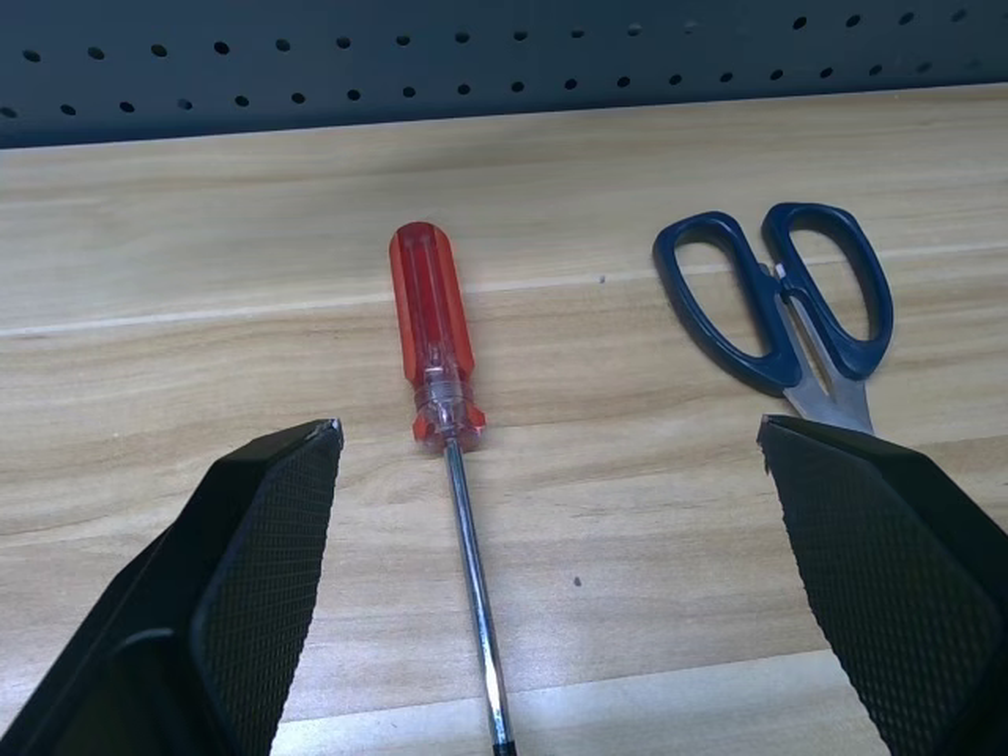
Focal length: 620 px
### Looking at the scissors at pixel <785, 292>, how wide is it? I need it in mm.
87

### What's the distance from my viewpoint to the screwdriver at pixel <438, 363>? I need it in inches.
8.2

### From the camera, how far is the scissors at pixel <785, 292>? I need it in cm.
24.0

